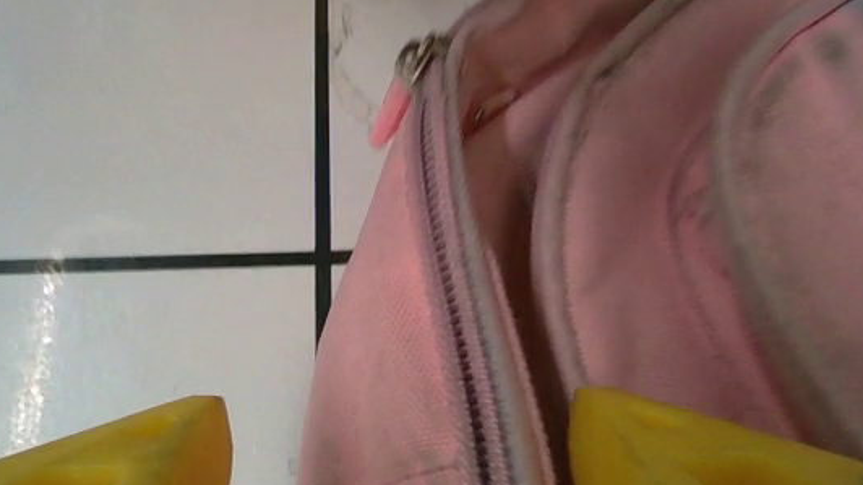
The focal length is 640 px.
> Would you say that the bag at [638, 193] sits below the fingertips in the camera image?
No.
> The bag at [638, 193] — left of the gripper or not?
No
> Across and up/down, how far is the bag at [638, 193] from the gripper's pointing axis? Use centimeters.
The gripper should go 4.3 cm right and 2.1 cm up.
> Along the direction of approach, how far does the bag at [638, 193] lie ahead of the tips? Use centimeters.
3.3 cm in the pointing direction.
